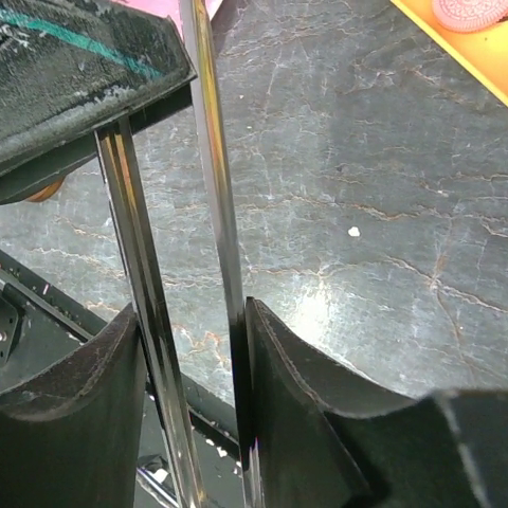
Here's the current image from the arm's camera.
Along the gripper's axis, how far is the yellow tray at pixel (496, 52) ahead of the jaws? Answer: Around 16.3 cm.
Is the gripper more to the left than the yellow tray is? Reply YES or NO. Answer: YES.
